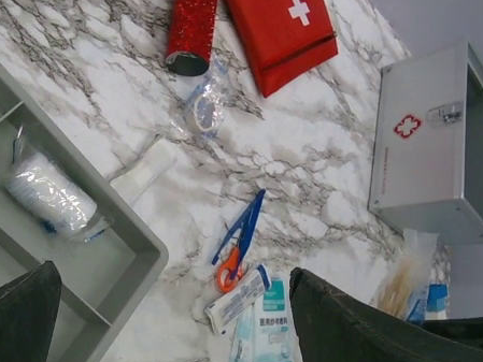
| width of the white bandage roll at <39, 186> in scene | 3 cm |
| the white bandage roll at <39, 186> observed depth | 26 cm |
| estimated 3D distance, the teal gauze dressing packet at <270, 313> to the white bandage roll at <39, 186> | 27 cm |
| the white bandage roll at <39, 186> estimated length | 6 cm |
